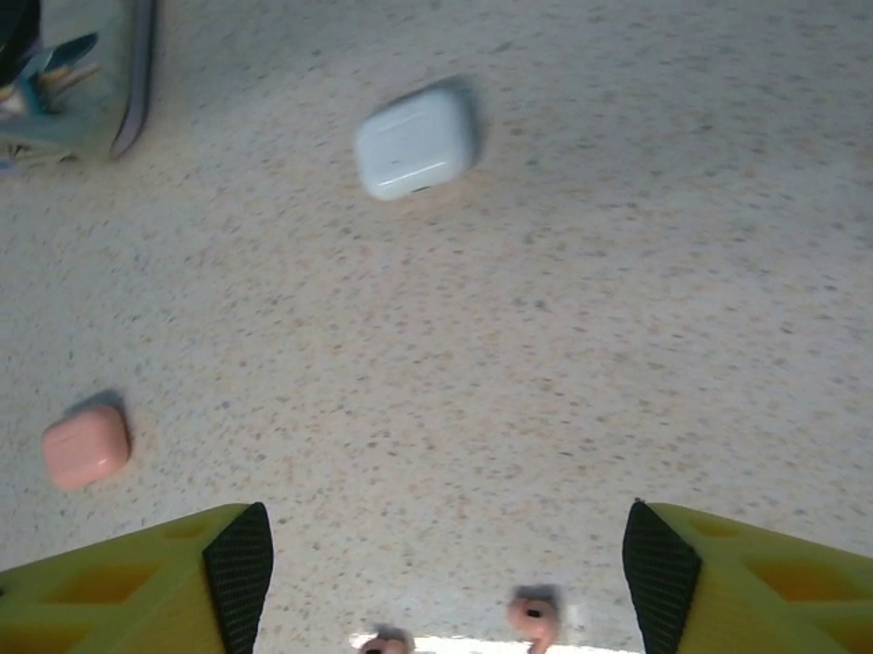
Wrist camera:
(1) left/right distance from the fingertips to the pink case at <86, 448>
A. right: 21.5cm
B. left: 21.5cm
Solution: B
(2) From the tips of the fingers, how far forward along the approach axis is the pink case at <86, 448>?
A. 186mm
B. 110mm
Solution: A
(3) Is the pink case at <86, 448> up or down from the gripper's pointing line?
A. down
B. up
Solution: A
